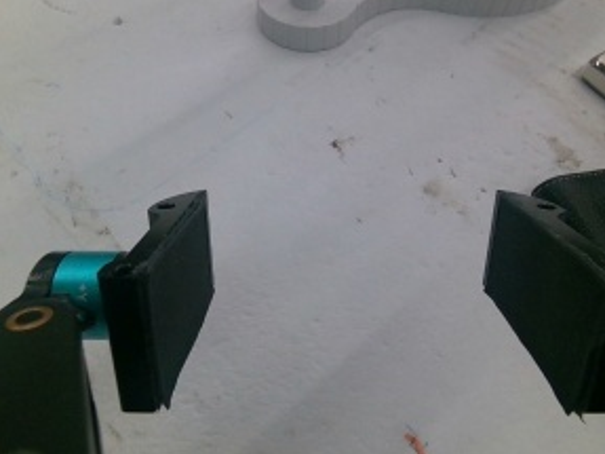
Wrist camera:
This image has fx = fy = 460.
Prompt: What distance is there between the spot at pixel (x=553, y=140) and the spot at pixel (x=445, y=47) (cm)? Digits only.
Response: 8.2

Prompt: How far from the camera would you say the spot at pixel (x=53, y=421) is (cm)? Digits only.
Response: 5.2

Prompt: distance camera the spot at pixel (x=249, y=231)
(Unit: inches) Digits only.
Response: 7.9

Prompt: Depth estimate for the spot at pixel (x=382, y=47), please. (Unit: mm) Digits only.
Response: 263

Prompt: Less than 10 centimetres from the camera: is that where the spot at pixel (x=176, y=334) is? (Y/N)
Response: Y.

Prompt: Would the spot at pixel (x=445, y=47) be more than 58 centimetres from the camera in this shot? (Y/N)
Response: N.

